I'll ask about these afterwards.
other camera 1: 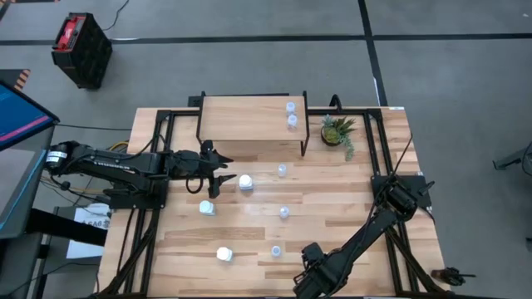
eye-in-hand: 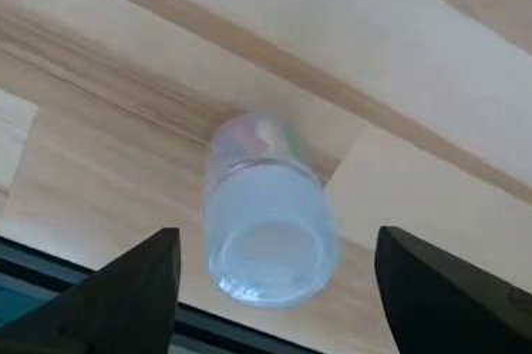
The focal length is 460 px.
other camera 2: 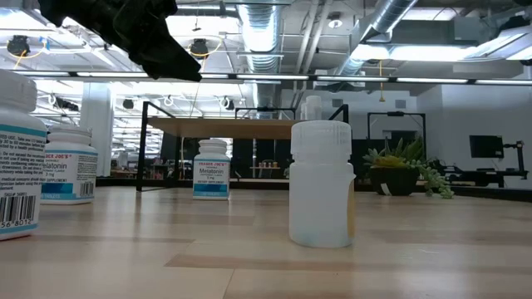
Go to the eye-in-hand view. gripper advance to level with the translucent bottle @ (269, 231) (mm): 5
